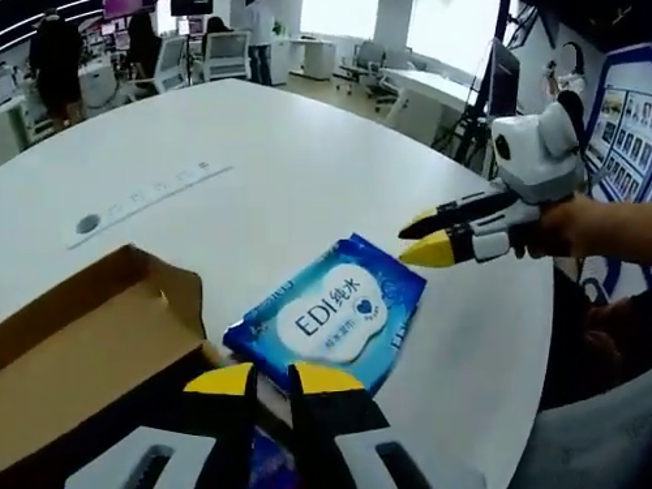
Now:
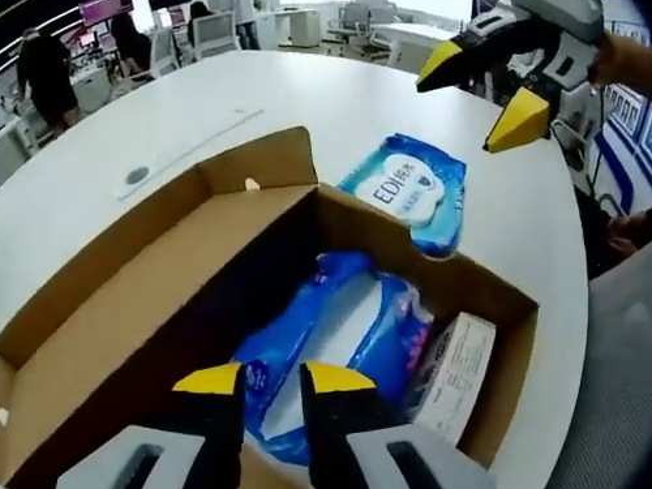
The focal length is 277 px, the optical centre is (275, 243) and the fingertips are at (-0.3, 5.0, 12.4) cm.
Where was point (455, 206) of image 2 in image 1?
[392, 343]
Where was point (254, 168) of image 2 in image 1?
[164, 286]
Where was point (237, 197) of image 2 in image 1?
[153, 303]
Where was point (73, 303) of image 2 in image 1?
[13, 353]
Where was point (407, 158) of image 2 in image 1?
[357, 270]
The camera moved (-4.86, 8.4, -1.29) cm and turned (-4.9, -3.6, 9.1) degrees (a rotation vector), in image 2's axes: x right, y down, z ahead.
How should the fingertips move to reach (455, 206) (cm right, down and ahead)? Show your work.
Match in image 1: (392, 343)
Lens distortion: too large to triangulate
Depth by eye ≈ 22.4 cm
Right of the camera ≈ 17.3 cm
Down from the camera ≈ -3.5 cm
Offset = (right, down, depth) - fingertips = (17.3, -3.5, 22.4) - (-0.3, 5.0, 12.4) = (17.6, -8.5, 10.0) cm
Is that point where the fingertips would close? no
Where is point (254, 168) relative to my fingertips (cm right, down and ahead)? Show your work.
Match in image 1: (164, 286)
Lens distortion: small
With the camera's turn undone = (164, 286) rotated by (4.9, 3.6, -9.1) degrees = (191, 276)
Parallax in y = 276 - 168 = 108 px
Pixels from centre = 276 - 243 = 33 px
Depth = (focal length · move down - pixels from centre · move ahead) / parallax = (277 · 8.4 - 33 · (-1.29)) / 108 = (2326.8 - (-42.57)) / 108 = 2369.37 / 108 = 21.9 cm
Right of the camera = (x - centre x) · depth / focal length = (254 - 275) · 21.9 / 277 = -1.7 cm
Down from the camera = (y - centre y) · depth / focal length = (168 - 243) · 21.9 / 277 = -5.9 cm
Offset = (right, down, depth) - fingertips = (-1.7, -5.9, 21.9) - (-0.3, 5.0, 12.4) = (-1.4, -10.9, 9.5) cm
Is that point where the fingertips would close? no
